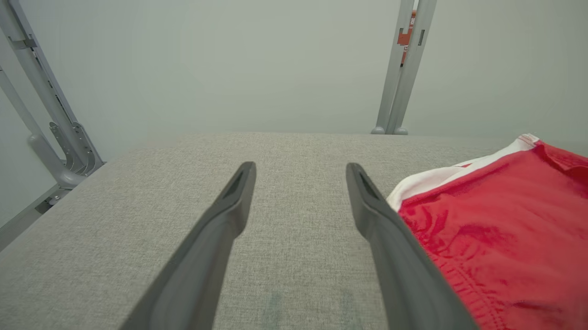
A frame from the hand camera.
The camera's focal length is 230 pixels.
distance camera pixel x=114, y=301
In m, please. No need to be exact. around 0.16 m
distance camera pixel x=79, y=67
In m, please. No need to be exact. around 0.62 m
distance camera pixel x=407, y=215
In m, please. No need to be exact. around 0.17 m
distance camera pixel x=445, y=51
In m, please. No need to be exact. around 0.55 m
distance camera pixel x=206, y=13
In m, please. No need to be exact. around 0.54 m
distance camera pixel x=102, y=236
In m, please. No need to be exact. around 0.21 m
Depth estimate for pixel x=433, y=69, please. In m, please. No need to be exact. around 0.57 m
